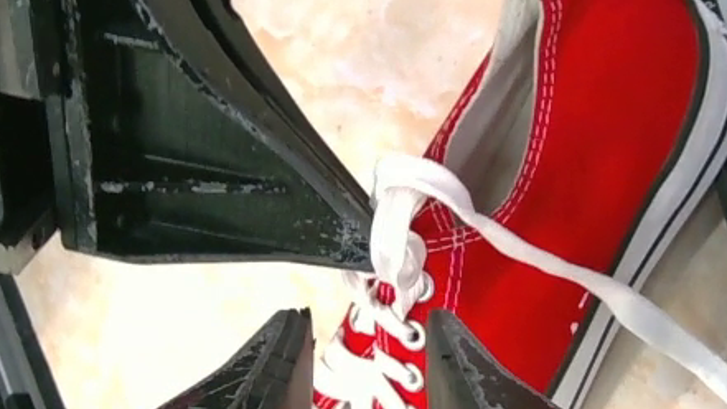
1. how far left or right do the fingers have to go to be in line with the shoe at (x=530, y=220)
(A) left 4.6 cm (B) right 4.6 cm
B
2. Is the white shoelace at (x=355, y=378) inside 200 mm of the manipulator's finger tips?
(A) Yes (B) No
A
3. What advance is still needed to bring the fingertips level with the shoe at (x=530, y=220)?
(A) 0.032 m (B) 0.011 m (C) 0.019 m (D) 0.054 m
D
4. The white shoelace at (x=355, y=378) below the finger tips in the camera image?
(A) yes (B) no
A
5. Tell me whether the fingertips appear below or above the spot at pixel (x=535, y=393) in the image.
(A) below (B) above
B
